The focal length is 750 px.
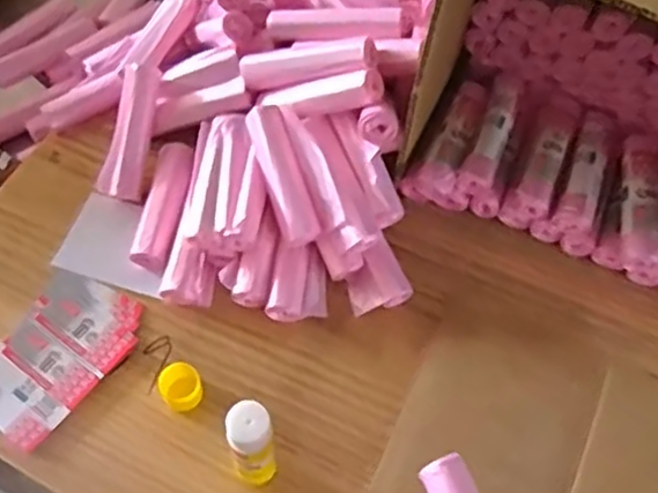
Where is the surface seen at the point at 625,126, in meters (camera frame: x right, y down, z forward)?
(0.256, -0.104, 0.660)

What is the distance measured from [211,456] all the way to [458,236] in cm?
28.0

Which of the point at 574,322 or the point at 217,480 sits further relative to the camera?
the point at 574,322

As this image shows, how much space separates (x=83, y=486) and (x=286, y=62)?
369 millimetres

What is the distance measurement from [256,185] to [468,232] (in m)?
0.191

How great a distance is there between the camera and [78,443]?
55.3cm

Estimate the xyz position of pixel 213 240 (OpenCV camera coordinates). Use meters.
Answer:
(-0.094, -0.005, 0.604)

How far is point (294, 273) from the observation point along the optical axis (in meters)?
0.613

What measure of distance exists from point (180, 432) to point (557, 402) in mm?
290

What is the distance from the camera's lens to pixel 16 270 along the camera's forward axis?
25.47 inches

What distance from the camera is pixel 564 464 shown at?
56.2cm

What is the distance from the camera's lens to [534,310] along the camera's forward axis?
0.627 metres

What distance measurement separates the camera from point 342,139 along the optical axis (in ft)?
2.022

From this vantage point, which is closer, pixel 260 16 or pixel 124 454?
pixel 124 454

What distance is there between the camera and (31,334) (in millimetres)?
592

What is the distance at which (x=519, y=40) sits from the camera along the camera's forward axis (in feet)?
2.170

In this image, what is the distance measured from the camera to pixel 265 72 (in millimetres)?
634

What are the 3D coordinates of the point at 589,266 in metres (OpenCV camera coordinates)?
(0.222, 0.017, 0.650)

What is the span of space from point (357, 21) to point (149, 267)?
273mm

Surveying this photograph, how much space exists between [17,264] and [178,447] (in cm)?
23.1
